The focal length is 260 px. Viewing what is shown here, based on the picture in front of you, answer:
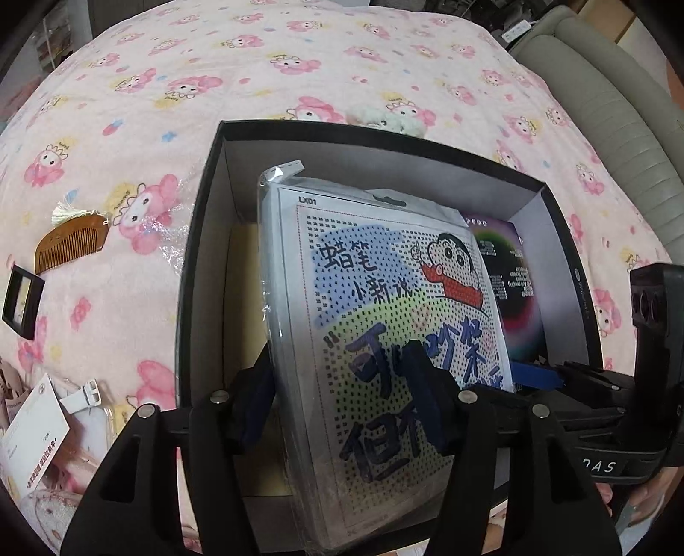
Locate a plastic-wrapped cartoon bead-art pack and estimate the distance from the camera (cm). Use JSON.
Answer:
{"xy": [398, 325], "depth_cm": 12.7}

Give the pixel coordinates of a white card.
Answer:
(33,441)

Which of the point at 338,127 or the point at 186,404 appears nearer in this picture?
the point at 186,404

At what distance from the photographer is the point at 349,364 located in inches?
4.31

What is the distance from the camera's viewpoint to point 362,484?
0.091 m

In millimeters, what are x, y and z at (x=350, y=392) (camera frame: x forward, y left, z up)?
(105, -4, -48)

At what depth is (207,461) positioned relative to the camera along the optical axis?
0.160ft

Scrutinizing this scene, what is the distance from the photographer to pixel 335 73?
1.043 ft

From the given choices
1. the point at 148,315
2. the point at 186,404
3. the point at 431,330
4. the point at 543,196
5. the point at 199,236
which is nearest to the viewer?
the point at 186,404

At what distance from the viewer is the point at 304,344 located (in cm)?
10.5

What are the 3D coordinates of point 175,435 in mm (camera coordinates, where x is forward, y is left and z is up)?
(62, 54, -50)

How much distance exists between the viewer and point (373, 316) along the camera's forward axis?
0.400 feet

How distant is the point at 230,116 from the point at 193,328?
0.262 m

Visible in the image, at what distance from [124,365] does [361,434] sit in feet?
0.601

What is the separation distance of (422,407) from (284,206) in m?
0.107

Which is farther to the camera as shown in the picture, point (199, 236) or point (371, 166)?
point (371, 166)

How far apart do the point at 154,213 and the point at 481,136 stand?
46.3 cm

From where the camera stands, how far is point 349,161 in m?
0.174

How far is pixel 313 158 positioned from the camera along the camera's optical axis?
16.7cm

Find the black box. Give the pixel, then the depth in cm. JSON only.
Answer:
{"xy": [200, 239], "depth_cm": 11.2}

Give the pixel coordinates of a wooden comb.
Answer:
[70, 247]

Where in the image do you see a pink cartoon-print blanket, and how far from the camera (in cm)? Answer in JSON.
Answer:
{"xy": [179, 84], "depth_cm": 24.8}
